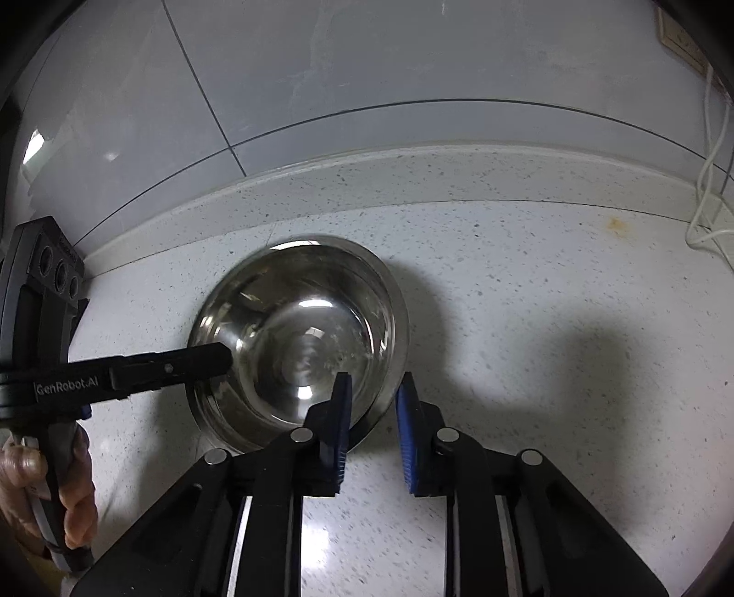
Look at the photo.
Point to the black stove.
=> There isn't a black stove in this view.
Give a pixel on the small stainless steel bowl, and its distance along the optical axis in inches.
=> 298,340, 6.6 inches
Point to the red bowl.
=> I can't answer that: there isn't a red bowl in the photo.
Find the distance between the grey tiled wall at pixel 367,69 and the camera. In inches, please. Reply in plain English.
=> About 6.6 inches from the camera.
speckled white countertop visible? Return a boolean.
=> True
